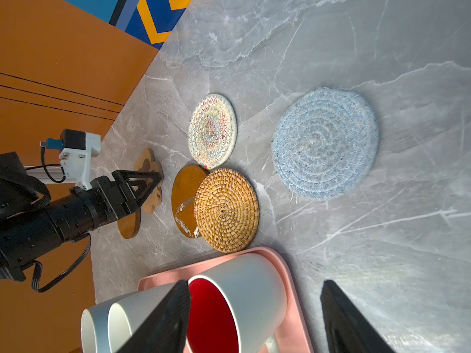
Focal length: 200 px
How much jaw opening does the blue-grey coaster near 325,143 require (m)? Just the number. -> 0.107
